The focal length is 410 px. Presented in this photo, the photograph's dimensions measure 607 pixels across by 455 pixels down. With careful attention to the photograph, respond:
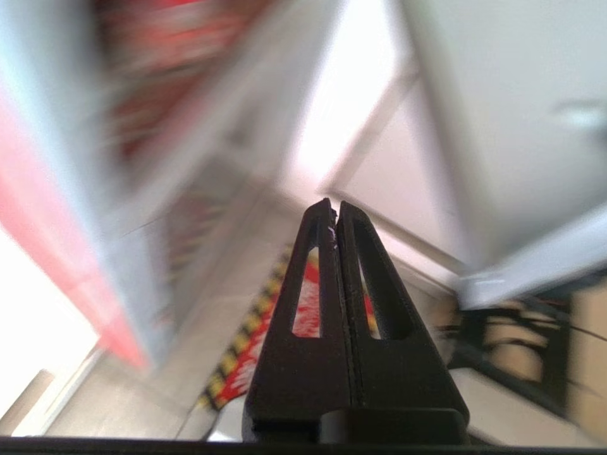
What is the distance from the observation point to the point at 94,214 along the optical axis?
0.284 m

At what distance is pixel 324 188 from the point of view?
47.47 inches

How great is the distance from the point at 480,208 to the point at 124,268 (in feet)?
1.124

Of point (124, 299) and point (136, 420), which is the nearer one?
point (124, 299)

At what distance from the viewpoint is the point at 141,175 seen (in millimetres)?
350

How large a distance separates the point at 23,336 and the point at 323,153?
2.474ft

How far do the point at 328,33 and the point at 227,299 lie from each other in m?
0.843

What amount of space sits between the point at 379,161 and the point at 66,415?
101.9 cm

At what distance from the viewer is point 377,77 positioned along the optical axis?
0.837 meters

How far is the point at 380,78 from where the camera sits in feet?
2.743

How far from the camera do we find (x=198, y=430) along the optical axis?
1.115 metres

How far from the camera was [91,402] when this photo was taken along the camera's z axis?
3.465ft

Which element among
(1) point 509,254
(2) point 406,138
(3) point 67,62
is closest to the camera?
(3) point 67,62

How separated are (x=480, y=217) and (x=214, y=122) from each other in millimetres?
295

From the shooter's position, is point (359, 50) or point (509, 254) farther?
point (359, 50)

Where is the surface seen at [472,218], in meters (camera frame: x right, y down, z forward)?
(0.167, -0.008, 0.409)

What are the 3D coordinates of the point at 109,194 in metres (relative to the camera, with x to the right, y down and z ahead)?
(-0.138, -0.023, 0.289)

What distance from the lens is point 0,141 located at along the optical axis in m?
0.206

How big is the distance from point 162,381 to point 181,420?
11.9 cm

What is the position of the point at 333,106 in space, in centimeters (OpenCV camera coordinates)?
(6.7, -27.5, 94.2)

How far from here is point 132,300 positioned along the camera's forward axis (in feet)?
1.436

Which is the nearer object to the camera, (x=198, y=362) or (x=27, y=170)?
(x=27, y=170)

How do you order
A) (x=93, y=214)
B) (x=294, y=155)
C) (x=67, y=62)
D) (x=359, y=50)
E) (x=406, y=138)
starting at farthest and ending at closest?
(x=294, y=155)
(x=406, y=138)
(x=359, y=50)
(x=93, y=214)
(x=67, y=62)
